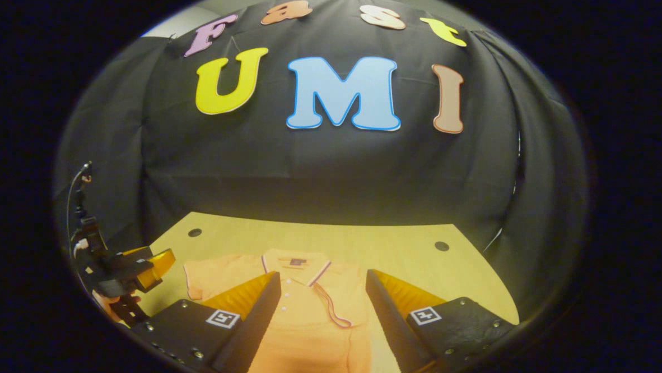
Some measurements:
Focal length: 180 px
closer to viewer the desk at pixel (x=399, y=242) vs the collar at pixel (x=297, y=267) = the collar
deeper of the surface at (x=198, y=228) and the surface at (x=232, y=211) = the surface at (x=232, y=211)
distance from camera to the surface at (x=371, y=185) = 58.8 centimeters
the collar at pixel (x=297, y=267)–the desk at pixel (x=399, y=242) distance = 32.6 centimeters
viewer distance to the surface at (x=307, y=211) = 61.3 centimeters
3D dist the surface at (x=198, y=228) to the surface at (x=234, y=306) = 60.4 centimeters
